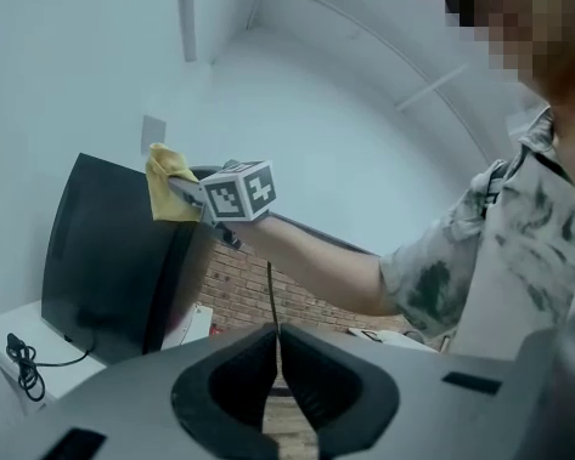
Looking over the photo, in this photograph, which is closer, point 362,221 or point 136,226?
point 136,226

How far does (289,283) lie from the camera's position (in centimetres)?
134.0

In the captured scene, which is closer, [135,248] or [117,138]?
[135,248]

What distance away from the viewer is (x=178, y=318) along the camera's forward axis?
1.325 feet

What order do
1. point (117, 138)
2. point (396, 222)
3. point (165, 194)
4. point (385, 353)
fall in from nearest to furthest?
1. point (385, 353)
2. point (165, 194)
3. point (117, 138)
4. point (396, 222)

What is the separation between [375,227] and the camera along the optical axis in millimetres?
1454

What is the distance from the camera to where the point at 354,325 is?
4.972ft

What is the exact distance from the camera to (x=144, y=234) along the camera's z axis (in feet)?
1.029

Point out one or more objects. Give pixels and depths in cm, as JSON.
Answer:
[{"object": "cloth", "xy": [164, 168], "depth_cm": 28.1}]

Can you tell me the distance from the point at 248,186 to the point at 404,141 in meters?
2.129

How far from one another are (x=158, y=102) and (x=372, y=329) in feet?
8.075

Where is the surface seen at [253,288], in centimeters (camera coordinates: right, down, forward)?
(-24.0, 41.7, 125.5)

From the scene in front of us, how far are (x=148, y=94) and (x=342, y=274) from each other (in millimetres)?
1217

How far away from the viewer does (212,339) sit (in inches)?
3.14

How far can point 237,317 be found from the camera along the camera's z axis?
3.964 feet

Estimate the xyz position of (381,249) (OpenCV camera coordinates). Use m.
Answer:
(0.796, 0.165, 1.473)

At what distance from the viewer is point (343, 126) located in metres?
1.394

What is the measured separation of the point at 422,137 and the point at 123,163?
9.249 feet
